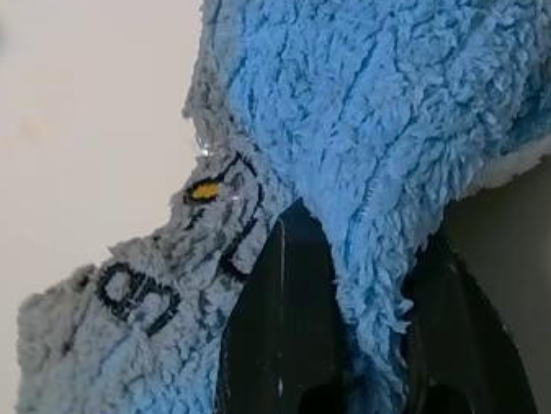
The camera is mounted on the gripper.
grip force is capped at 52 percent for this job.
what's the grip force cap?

52 percent

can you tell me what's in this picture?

a fluffy blue and grey piece of fabric is between two black gripper fingers, with a pale surface behind it.

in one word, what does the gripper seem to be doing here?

grasping

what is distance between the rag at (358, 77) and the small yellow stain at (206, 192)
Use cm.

4.2 centimeters.

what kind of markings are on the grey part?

it has dark stitched-looking outlines with a small yellow patch.

